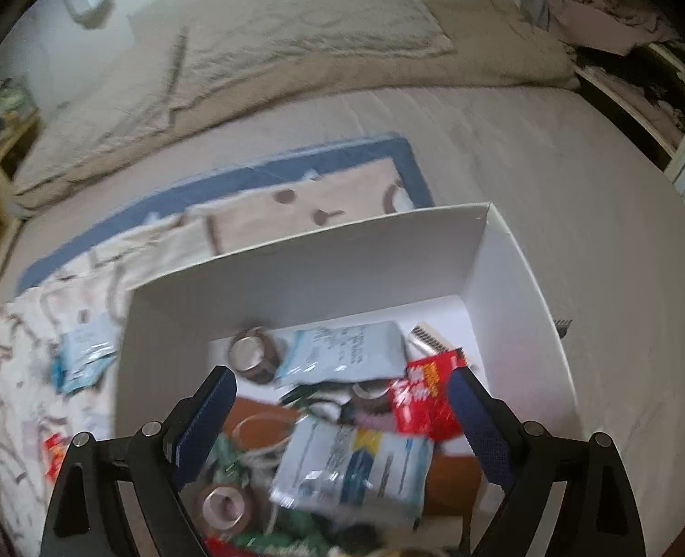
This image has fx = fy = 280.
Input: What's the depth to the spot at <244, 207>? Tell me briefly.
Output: I'd estimate 29.8 centimetres.
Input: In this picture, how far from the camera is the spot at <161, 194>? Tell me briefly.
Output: Its depth is about 39.3 centimetres.
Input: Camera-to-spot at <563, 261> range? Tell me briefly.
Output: The camera is 26.2 centimetres from the spot at <563, 261>.
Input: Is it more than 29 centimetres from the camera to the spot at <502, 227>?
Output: No
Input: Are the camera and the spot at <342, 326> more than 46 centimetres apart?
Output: No
